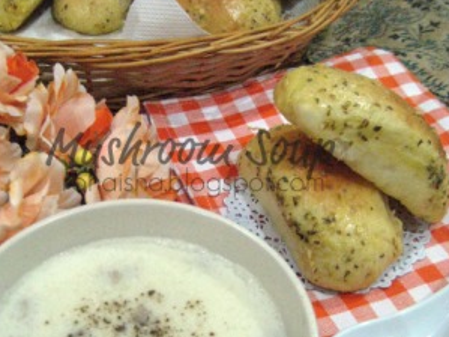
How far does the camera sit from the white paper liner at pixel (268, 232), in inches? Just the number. 21.1
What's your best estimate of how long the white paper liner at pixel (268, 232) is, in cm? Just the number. 11.0
